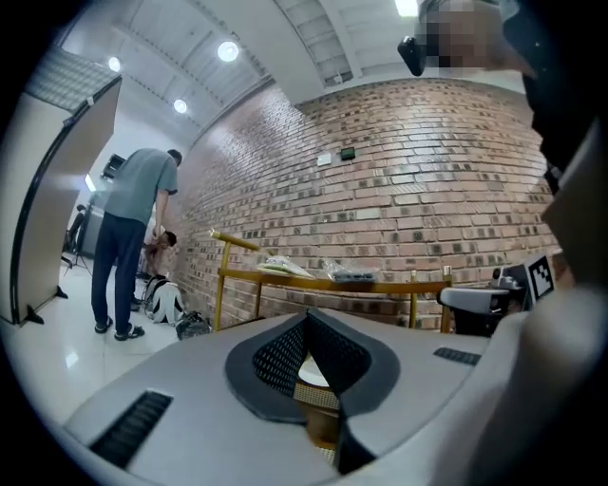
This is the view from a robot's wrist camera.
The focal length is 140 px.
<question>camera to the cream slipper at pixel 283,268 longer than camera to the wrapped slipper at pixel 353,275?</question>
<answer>Yes</answer>
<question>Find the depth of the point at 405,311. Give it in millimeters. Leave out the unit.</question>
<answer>461</answer>
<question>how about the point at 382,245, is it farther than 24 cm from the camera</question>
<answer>Yes</answer>
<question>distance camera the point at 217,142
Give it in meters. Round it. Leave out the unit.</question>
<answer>2.15</answer>
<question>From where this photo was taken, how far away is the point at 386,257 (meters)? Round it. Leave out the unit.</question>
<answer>0.56</answer>
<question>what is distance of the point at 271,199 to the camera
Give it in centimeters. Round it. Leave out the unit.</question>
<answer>95</answer>
